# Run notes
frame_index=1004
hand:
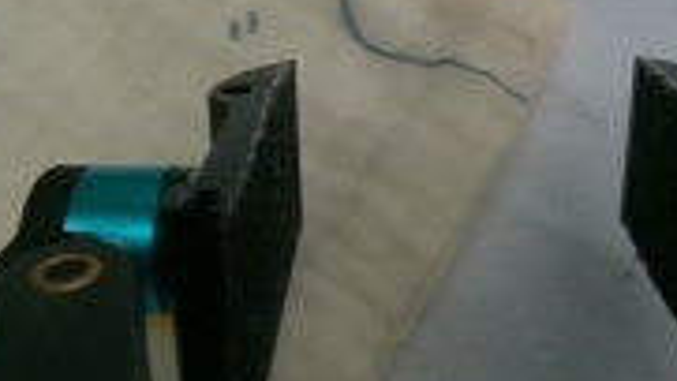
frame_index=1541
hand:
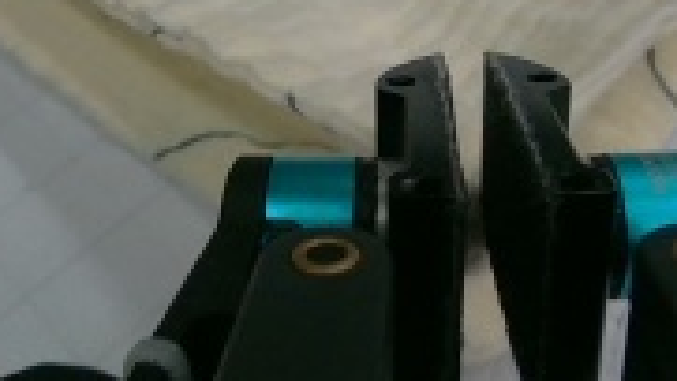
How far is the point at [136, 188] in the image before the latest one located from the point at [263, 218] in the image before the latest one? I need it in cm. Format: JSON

{"value_cm": 1.2}

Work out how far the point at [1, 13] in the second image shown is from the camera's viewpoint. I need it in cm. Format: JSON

{"value_cm": 19.0}

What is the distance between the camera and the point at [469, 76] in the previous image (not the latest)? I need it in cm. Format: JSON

{"value_cm": 12.2}

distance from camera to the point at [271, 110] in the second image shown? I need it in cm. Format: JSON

{"value_cm": 16.6}

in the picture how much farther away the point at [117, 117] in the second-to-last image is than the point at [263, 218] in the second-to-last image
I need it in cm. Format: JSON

{"value_cm": 4.3}

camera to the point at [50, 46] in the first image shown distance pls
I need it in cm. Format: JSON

{"value_cm": 13.0}

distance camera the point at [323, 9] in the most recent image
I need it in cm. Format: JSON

{"value_cm": 17.7}

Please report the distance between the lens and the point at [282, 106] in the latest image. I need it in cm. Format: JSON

{"value_cm": 15.7}

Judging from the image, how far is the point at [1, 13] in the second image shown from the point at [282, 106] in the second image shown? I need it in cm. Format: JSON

{"value_cm": 7.9}

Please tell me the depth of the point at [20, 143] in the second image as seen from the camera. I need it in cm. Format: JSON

{"value_cm": 17.5}

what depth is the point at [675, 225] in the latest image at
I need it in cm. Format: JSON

{"value_cm": 7.2}

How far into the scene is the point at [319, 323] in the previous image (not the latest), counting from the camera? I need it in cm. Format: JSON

{"value_cm": 10.9}

